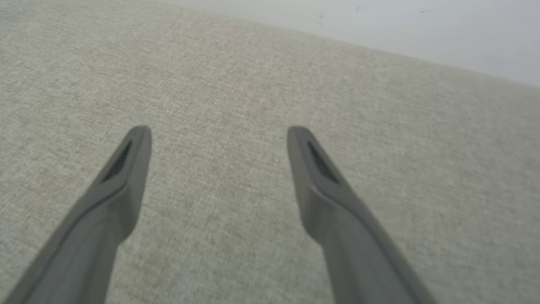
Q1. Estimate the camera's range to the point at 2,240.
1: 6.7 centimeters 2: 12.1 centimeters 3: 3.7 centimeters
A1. 2

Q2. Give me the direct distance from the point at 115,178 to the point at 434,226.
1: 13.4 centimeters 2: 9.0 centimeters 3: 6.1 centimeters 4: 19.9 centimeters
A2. 1

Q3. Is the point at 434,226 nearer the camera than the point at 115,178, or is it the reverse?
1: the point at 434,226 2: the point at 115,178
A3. 2

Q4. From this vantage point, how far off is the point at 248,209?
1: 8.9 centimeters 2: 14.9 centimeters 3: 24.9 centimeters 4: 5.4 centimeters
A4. 2

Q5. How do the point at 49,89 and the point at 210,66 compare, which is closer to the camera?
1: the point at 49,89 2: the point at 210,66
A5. 1

